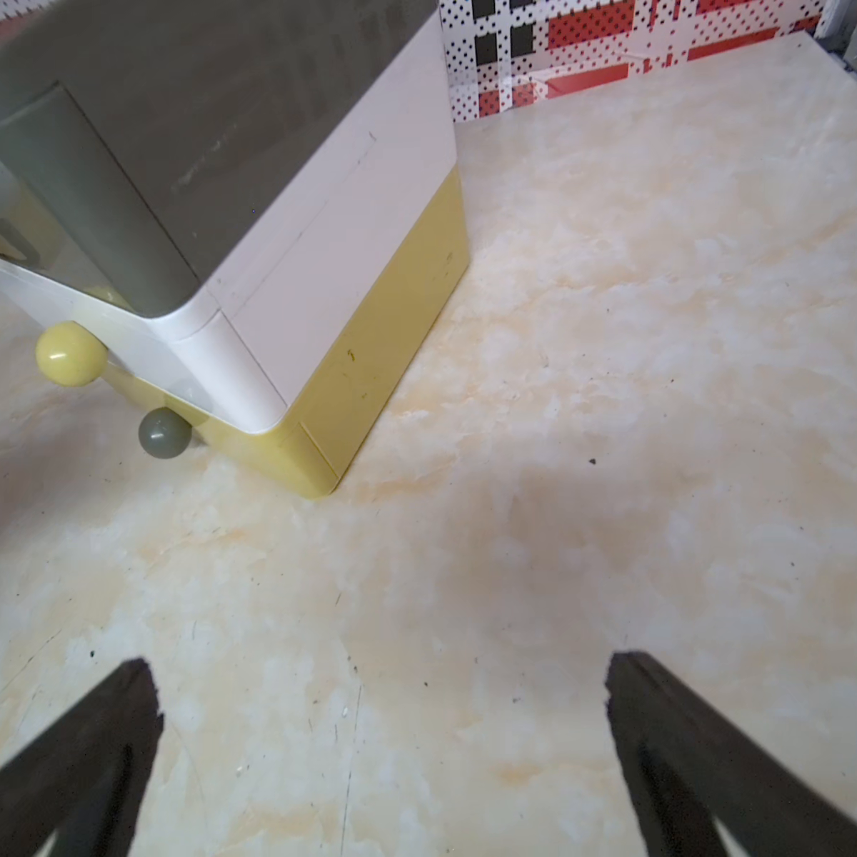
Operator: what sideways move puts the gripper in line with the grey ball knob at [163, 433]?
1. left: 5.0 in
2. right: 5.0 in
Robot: 1
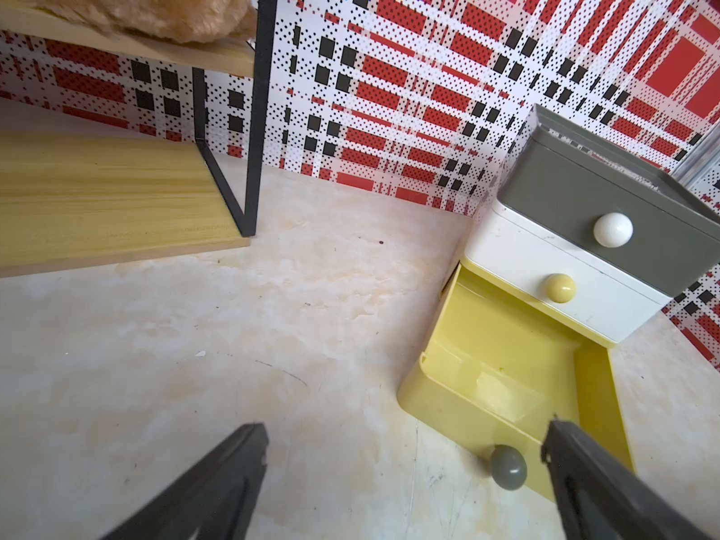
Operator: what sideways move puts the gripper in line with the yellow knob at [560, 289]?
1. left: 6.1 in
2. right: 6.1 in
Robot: 2
